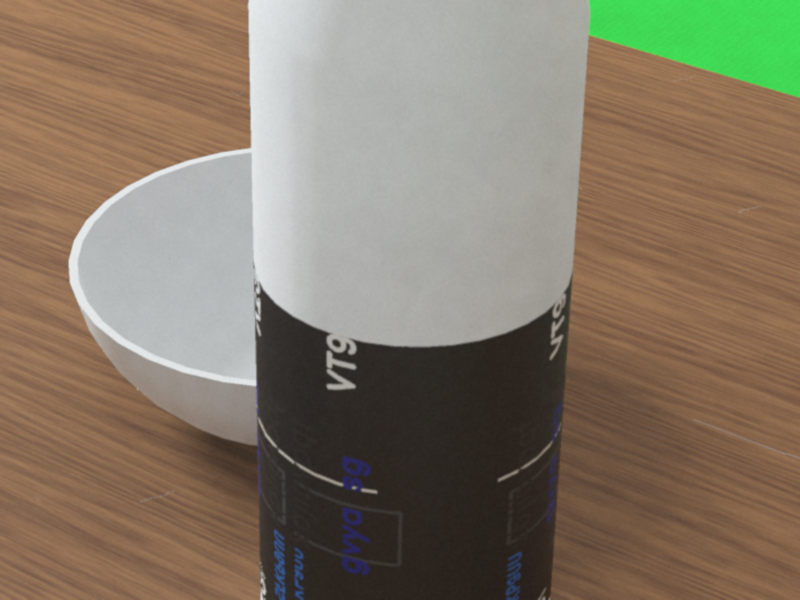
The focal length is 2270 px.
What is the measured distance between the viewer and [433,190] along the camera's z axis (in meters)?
0.566

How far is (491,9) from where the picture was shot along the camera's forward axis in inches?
21.70

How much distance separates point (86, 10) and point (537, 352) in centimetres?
56.1

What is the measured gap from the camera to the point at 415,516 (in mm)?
620

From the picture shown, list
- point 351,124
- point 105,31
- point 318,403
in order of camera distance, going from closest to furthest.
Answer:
point 351,124 → point 318,403 → point 105,31

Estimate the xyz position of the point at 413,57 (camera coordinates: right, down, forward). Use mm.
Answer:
(3, -59, 548)

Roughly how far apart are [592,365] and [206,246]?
0.155 m

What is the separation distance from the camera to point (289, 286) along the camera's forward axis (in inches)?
23.55

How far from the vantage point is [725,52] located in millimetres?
2636

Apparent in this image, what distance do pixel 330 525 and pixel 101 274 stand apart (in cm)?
23.3

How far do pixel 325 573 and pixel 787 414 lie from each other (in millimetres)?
257

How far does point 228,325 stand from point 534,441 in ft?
0.868

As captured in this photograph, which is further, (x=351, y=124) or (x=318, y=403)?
(x=318, y=403)

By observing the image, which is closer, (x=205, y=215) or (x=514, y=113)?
(x=514, y=113)

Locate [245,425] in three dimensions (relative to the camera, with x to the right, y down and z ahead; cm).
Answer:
(-5.2, 4.2, 76.6)

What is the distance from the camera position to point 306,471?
62.6 cm

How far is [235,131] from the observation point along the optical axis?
1.012m

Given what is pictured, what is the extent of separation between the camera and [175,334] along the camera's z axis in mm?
854

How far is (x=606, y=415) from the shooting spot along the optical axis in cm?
83.3

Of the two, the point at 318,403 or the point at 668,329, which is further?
the point at 668,329

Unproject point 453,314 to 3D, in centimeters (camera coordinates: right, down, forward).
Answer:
(1.4, 0.4, 58.6)

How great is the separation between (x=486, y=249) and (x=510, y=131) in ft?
0.109

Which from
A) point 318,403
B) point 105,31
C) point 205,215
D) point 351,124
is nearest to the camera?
point 351,124
